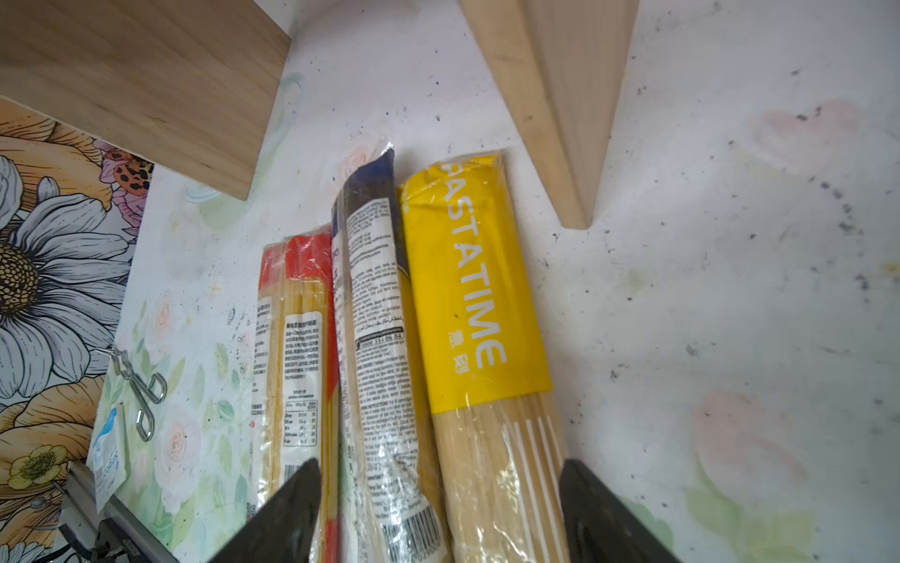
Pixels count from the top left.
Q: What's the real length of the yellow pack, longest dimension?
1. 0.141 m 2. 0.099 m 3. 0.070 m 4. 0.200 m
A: 1
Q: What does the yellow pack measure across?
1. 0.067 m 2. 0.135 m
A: 1
